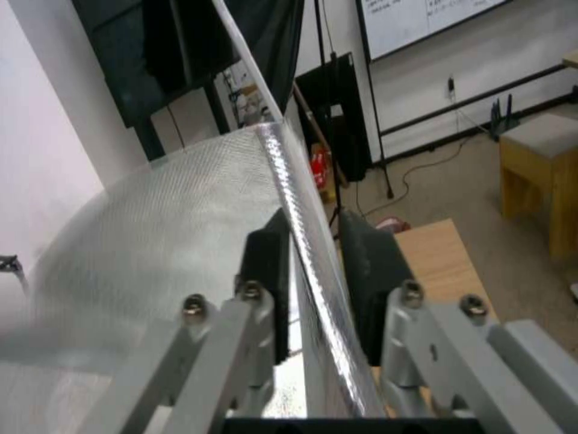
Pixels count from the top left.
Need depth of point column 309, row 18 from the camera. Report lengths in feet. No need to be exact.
7

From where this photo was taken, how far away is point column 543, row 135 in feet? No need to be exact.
5

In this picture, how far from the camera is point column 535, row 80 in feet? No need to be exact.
8

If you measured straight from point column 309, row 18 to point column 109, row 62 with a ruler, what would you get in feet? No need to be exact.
6

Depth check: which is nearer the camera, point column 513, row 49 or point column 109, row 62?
point column 109, row 62

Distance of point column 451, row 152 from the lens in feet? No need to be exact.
8

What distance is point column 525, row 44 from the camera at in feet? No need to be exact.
8

